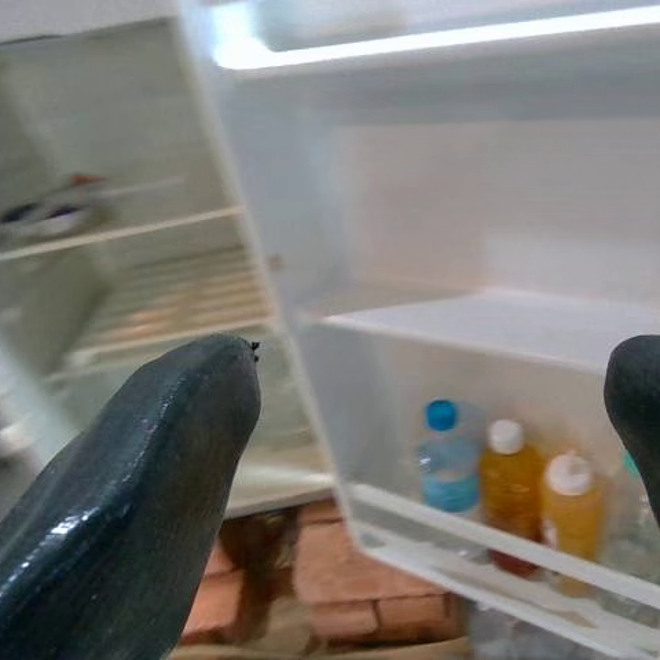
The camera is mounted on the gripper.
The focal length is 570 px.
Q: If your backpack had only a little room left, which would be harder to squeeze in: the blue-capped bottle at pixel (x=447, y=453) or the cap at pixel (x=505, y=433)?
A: The blue-capped bottle
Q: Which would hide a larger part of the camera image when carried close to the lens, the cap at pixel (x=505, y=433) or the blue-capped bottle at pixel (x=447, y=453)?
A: The blue-capped bottle
